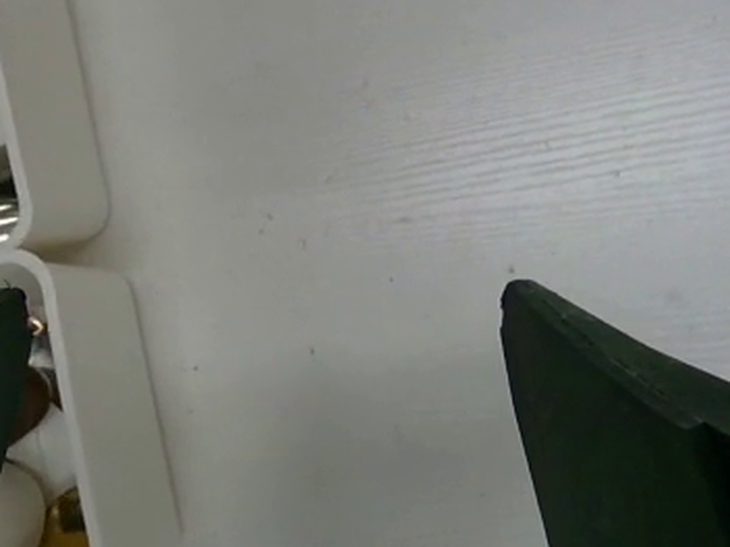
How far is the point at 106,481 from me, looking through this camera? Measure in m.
0.277
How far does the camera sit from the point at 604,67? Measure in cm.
32.6
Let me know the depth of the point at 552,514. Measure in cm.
12.8
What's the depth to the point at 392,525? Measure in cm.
33.8
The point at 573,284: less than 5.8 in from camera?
Nope
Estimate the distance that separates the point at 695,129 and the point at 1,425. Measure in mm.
277
